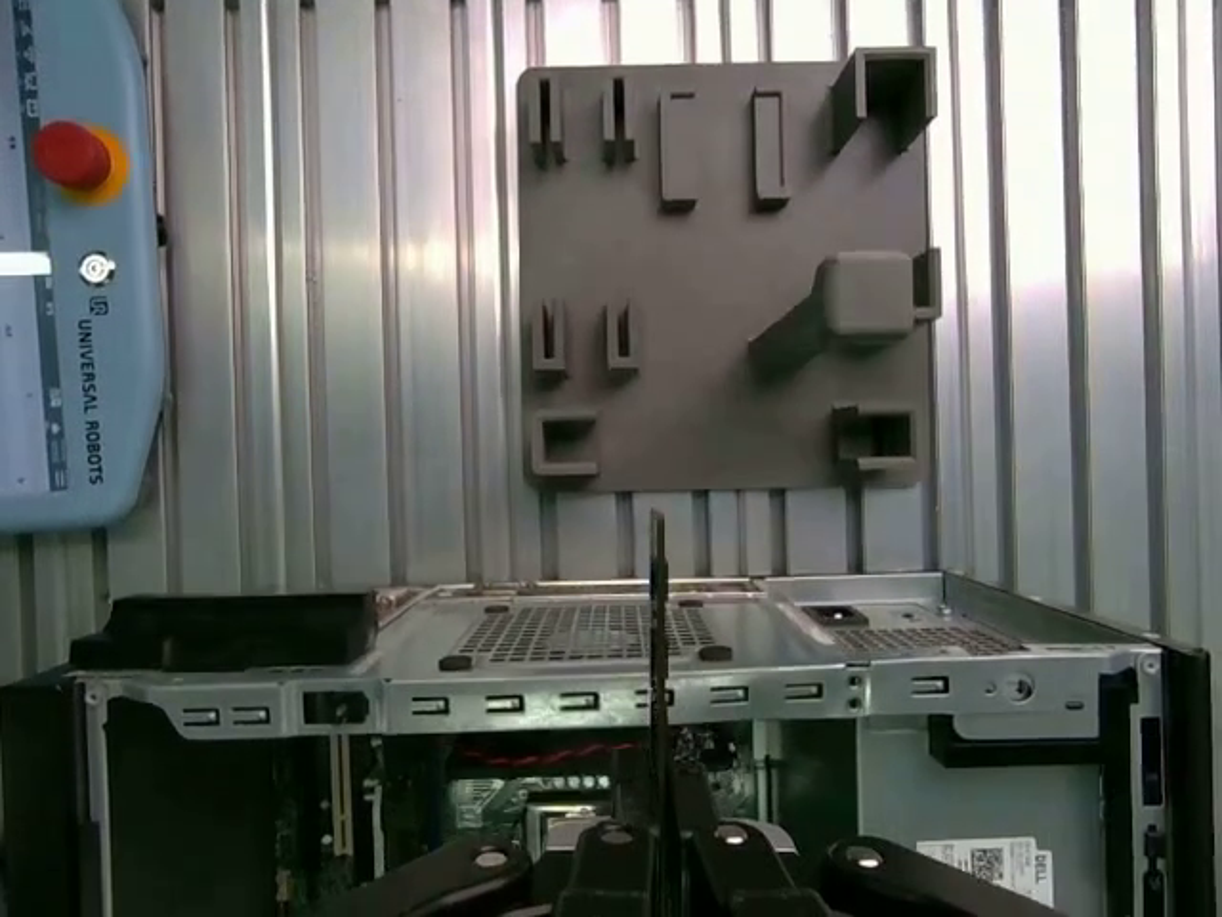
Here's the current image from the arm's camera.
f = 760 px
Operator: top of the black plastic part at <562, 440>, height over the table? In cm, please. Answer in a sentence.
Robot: It reaches 4 centimeters.
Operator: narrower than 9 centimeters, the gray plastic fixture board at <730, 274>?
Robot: Nope
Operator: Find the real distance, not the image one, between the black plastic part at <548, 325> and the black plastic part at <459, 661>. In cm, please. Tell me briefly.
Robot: About 19 centimeters.
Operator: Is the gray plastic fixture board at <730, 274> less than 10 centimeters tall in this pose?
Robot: Nope
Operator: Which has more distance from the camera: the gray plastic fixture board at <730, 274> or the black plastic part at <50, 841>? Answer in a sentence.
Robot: The gray plastic fixture board is the farther one.
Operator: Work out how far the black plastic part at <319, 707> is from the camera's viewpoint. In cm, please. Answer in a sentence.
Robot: It's 22 centimeters away.
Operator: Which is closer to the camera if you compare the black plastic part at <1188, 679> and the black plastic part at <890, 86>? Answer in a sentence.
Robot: That's the black plastic part at <1188, 679>.
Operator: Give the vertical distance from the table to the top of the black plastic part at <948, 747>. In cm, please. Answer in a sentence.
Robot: It reaches 16 centimeters.
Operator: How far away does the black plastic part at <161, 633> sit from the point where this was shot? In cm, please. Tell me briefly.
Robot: Close to 25 centimeters.
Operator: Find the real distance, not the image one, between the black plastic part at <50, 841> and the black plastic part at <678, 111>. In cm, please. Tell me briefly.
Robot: 38 centimeters
